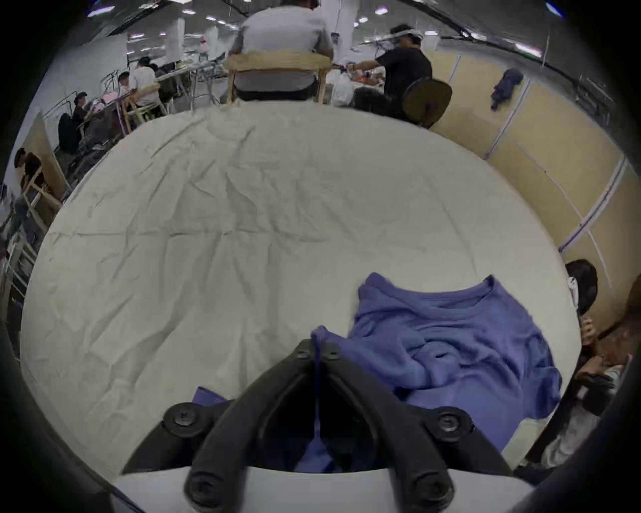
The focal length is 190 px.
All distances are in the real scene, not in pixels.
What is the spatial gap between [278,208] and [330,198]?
0.08m

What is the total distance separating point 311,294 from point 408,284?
12.9 cm

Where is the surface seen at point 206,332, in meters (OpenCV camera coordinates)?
(-0.116, 0.076, 0.160)

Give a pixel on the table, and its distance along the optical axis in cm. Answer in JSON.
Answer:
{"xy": [226, 225], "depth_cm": 23.2}

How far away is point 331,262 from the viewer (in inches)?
9.04

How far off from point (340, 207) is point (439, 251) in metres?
0.18

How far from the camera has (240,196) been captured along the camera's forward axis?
264 mm

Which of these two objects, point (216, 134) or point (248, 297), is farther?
point (216, 134)

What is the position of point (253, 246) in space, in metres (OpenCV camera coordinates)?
(-0.082, -0.013, 0.222)

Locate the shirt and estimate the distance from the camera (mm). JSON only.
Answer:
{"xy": [451, 348], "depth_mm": 158}

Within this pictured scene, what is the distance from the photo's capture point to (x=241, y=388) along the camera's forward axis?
14.0cm

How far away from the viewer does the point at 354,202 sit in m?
0.30

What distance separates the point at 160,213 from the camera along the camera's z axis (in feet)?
0.73

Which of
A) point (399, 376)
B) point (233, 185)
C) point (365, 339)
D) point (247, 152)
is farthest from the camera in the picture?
point (247, 152)

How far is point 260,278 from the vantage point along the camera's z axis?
0.20 metres

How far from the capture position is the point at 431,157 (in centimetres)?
51.5

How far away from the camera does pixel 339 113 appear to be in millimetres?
598

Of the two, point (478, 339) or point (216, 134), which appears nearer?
point (478, 339)

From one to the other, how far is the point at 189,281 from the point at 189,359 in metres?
0.09
